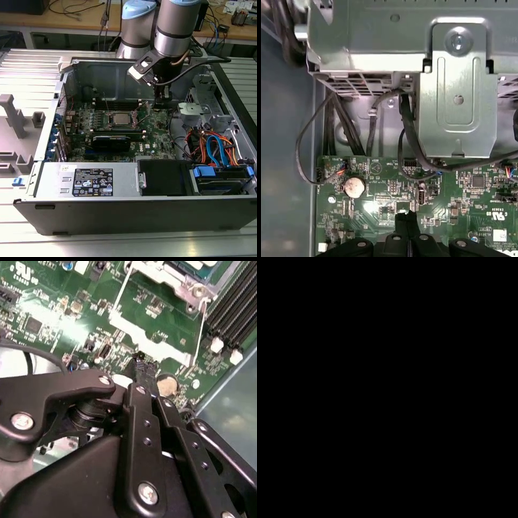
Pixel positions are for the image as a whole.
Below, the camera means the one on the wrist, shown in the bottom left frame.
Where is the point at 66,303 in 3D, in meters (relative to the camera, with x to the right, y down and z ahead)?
(-0.047, -0.065, 0.182)

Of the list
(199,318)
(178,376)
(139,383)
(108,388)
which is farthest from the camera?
(178,376)

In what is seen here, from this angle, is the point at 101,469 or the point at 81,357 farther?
the point at 81,357

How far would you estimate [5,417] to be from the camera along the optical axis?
0.219 ft

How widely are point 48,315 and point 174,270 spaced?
99mm

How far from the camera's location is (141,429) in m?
0.090

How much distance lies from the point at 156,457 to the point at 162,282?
0.427 feet

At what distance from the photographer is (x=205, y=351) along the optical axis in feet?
0.687

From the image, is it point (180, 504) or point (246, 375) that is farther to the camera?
point (246, 375)

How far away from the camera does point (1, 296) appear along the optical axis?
0.169 meters

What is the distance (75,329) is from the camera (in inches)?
7.62

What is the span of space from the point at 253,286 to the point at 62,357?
6.21 inches

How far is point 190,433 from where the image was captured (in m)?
0.105

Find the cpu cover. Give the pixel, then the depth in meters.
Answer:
(168,273), 0.169 meters

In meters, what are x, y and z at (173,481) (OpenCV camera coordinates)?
(0.015, 0.031, 0.083)

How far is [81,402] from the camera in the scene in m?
0.107

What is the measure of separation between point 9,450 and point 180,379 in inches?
7.00

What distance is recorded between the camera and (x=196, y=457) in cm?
8.9
